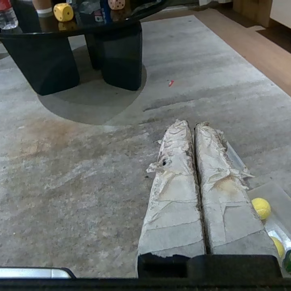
**what is distance of pixel (x=86, y=68) to the camera**
about 1.65 metres

**what is distance of pixel (x=28, y=42) to the camera**
about 1.25 metres

**what is distance of pixel (x=144, y=130) to the camera**
about 1.16 metres

**what is distance of pixel (x=70, y=62) to the camera**
about 1.40 metres

**what is distance of pixel (x=25, y=236) to the camera**
about 0.84 metres

**what is distance of pixel (x=110, y=102) to the camera**
about 1.35 metres

**At what distance from the camera does pixel (x=111, y=205) appear?**
about 0.89 metres

